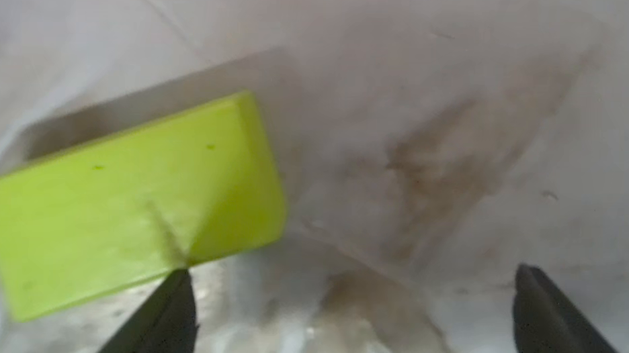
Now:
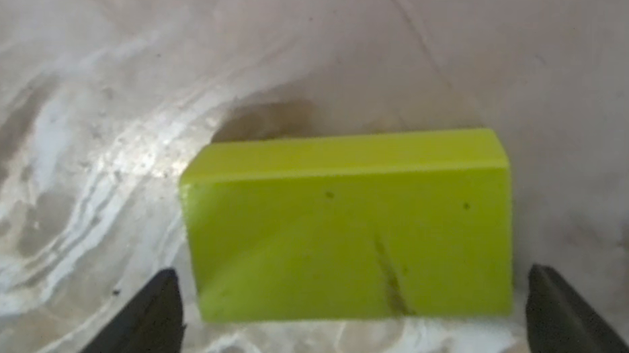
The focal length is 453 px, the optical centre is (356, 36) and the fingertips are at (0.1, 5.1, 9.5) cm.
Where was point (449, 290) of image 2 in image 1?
[219, 230]
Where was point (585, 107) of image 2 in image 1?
[322, 53]
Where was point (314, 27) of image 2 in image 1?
[90, 41]
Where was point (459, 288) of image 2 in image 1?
[227, 226]
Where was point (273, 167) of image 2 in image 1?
[55, 157]
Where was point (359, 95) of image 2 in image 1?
[139, 90]
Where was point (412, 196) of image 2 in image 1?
[166, 150]
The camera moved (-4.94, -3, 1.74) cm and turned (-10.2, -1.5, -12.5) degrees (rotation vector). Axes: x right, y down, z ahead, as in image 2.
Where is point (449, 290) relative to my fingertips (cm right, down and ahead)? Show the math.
Same point in image 1: (219, 230)
Lens distortion: small
Corrected for the turn = (219, 230) rotated by (10.2, 1.5, 12.5) degrees = (210, 110)
Disparity in x = 210 - 449 = -239 px
Pixels from centre = 210 - 356 = -146 px
Depth = (focal length × move right - pixels from centre × move ahead) / disparity = (453 × (-4.94) - (-146) × 1.74) / (-239) = (-2237.82 - (-254.04)) / (-239) = -1983.78 / (-239) = 8.3 cm
Right of the camera ≈ 1.7 cm
Down from the camera ≈ 4.4 cm
From the fingertips = (right, down, depth) - fingertips = (1.7, 4.4, 8.3) - (0.1, 5.1, 9.5) = (1.6, -0.7, -1.2) cm
Between the fingers? maybe
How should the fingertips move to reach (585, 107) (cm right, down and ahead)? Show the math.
Same point in image 1: (322, 53)
Lens distortion: small
Corrected for the turn = (322, 53) rotated by (10.2, 1.5, 12.5) degrees = (339, -34)
Disparity in x = 339 - 585 = -246 px
Pixels from centre = 339 - 356 = -17 px
Depth = (focal length × move right - pixels from centre × move ahead) / disparity = (453 × (-4.94) - (-17) × 1.74) / (-246) = (-2237.82 - (-29.58)) / (-246) = -2208.24 / (-246) = 9.0 cm
Right of the camera = (x - centre x) × depth / focal length = (585 - 356) × 9.0 / 453 = 4.5 cm
Down from the camera = (y - centre y) × depth / focal length = (107 - 36) × 9.0 / 453 = 1.4 cm
From the fingertips = (right, down, depth) - fingertips = (4.5, 1.4, 9.0) - (0.1, 5.1, 9.5) = (4.4, -3.7, -0.5) cm
Between the fingers? no
